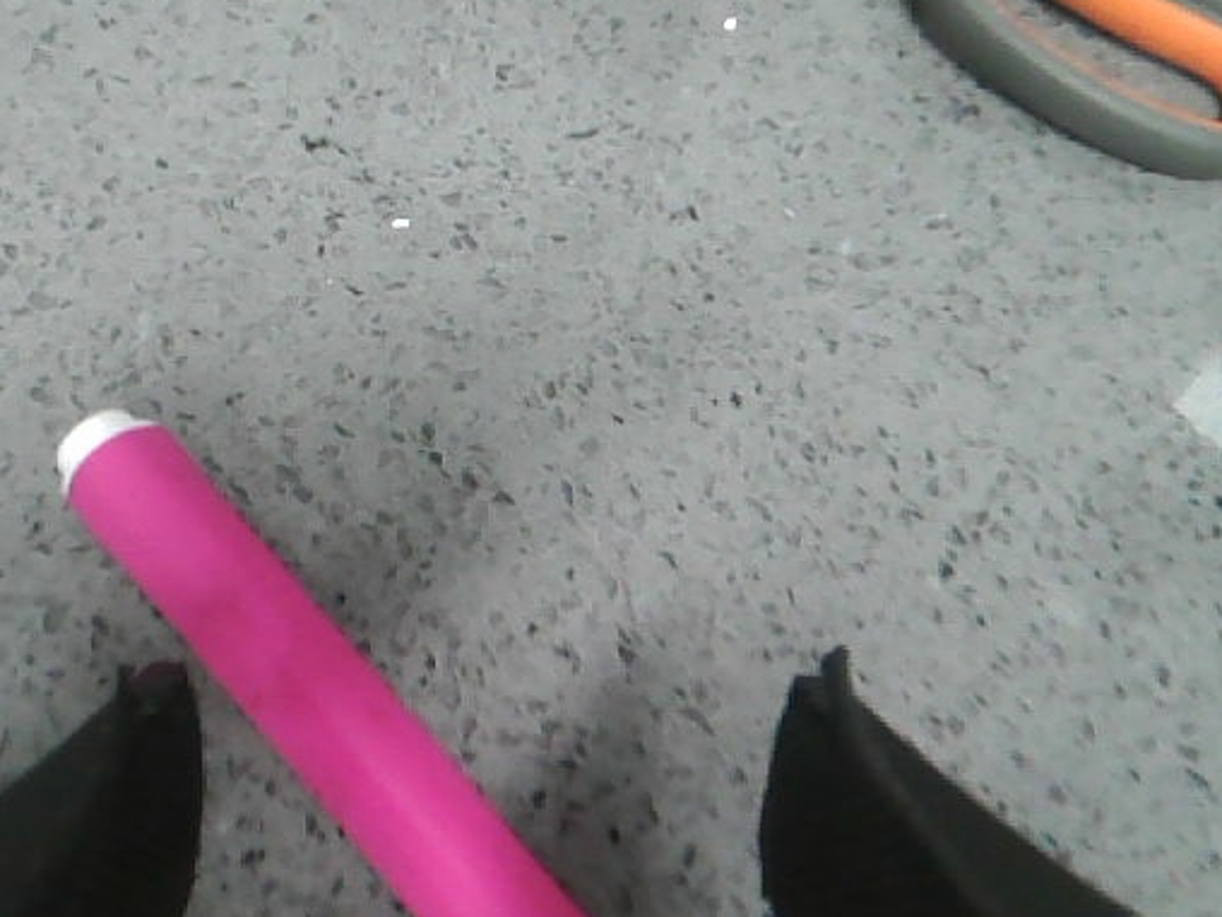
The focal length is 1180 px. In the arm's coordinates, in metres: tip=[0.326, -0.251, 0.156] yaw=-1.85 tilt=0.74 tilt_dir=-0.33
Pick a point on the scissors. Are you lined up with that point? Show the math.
Scissors: pixel (1187, 8)
Where the gripper would land, going straight down: (472, 781)
Gap right in the image ≈ 0.123 m
Gap up in the image ≈ 0.136 m
Image right, in the arm's axes = (cos(yaw), sin(yaw)) = (cos(-1.85), sin(-1.85)) = (-0.276, -0.961)
Image up, in the arm's axes = (-sin(yaw), cos(yaw)) = (0.961, -0.276)
Move = gap right × image right + gap up × image up = 0.123 × (-0.276, -0.961) + 0.136 × (0.961, -0.276) = (0.097, -0.156) m
Target = tip + move = (0.326, -0.251) + (0.097, -0.156) = (0.423, -0.407) m
Distance to move = √(0.097² + (-0.156)²) = 0.184 m
Lined up (within 0.02 m)? 0.184 ≥ 0.02, so no
